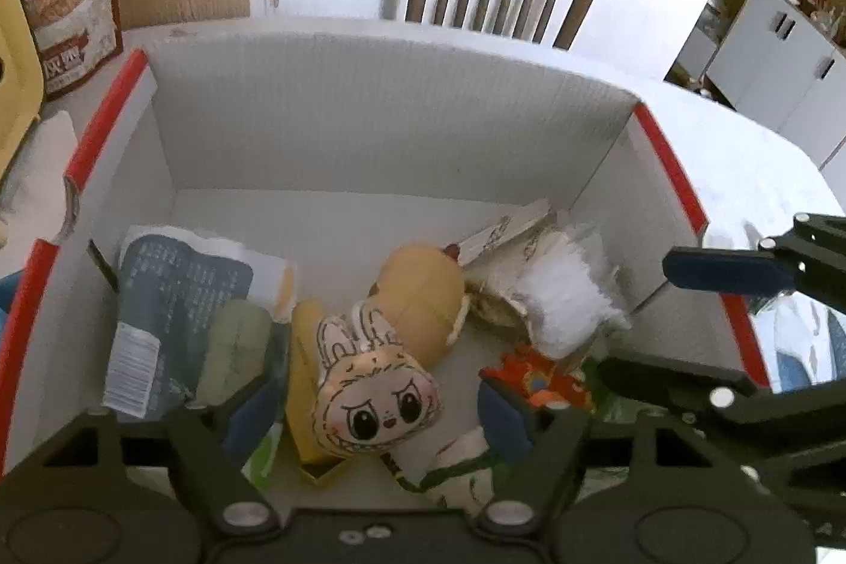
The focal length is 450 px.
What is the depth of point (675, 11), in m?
0.928
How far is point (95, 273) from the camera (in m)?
0.147
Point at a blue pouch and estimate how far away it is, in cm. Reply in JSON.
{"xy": [173, 304], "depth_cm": 16.0}
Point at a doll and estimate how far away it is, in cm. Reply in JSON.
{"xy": [374, 400], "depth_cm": 14.7}
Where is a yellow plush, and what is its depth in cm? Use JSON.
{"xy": [420, 297], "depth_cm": 18.7}
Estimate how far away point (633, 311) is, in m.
0.214
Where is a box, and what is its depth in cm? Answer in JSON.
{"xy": [389, 124], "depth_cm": 22.7}
